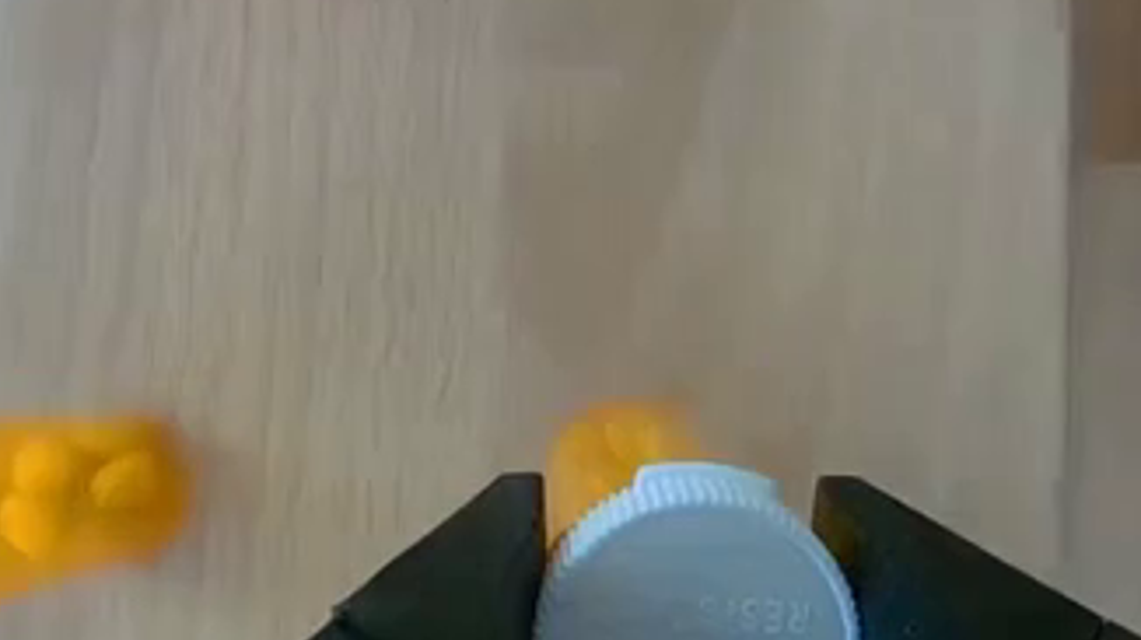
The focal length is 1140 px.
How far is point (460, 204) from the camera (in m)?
0.162
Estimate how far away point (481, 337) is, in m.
0.161
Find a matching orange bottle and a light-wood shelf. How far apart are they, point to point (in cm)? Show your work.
Matching orange bottle: pixel (680, 613), depth ≈ 8.5 cm
Light-wood shelf: pixel (449, 152), depth ≈ 16.2 cm
Offset in the image plane ≈ 5.4 cm
Depth offset = 16.2 − 8.5 = 7.7 cm
Distance = √(offset in the image plane² + depth offset²) = √(5.4² + 7.7²) = 9.4 cm
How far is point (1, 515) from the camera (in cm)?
12.9
